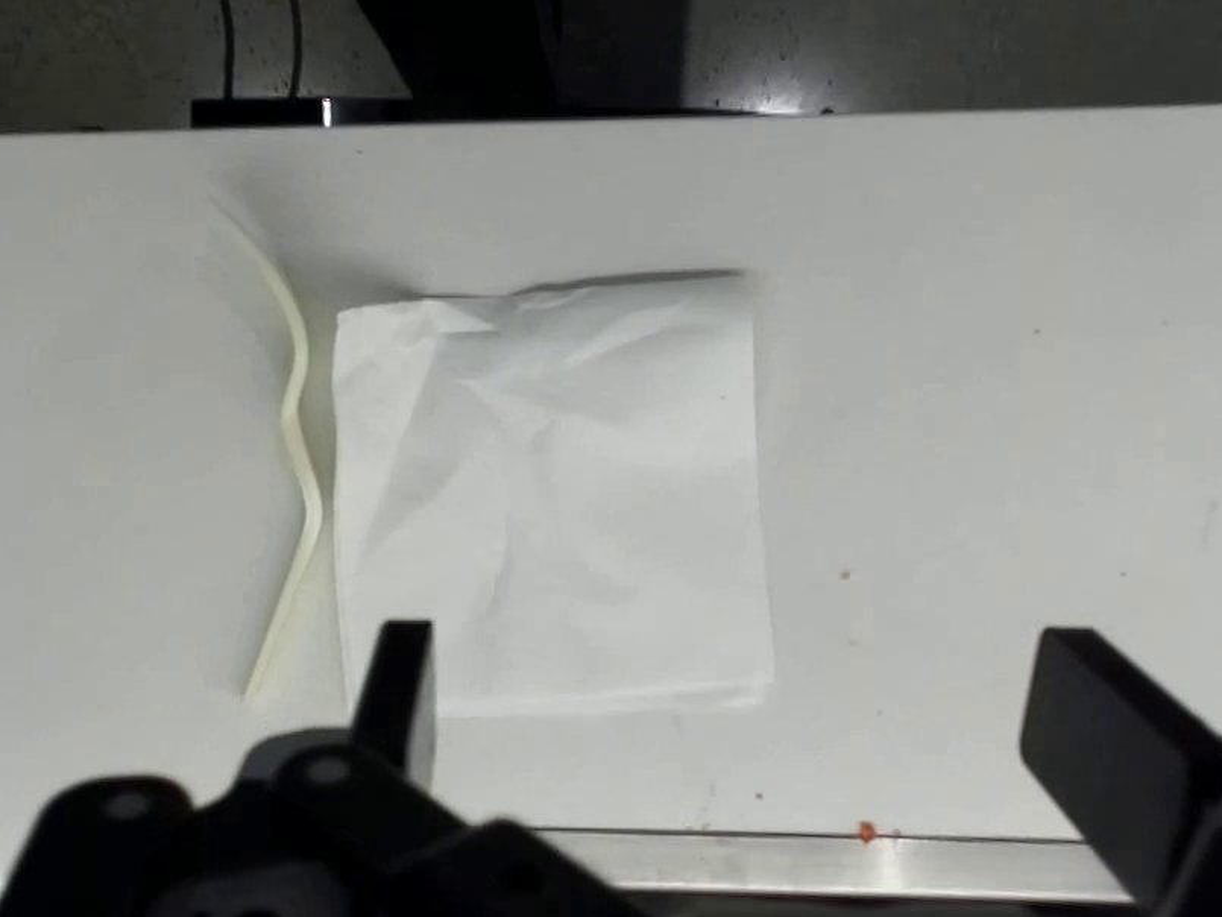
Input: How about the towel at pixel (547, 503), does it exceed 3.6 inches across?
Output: yes
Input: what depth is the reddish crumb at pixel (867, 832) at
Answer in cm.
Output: ~32.4 centimetres
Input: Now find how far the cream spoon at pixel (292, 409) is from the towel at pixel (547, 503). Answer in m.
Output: ~0.076 metres
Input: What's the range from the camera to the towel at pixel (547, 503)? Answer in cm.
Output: ~31.9 centimetres
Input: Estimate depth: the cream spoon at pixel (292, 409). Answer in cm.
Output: ~30.9 centimetres
